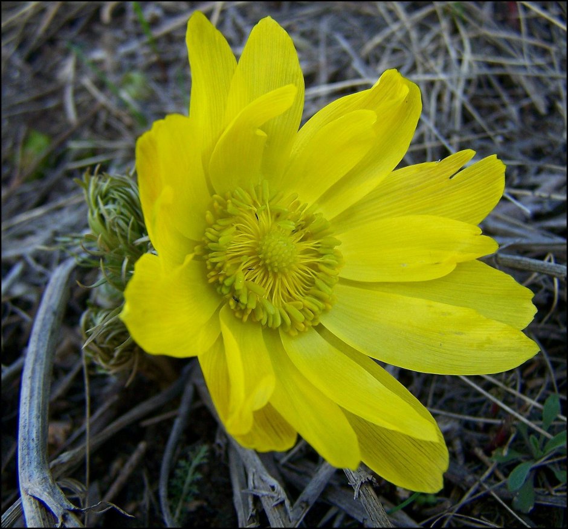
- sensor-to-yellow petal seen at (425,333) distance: 0.095 m.
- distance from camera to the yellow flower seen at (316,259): 0.101 m.
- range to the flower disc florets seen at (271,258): 0.098 m.
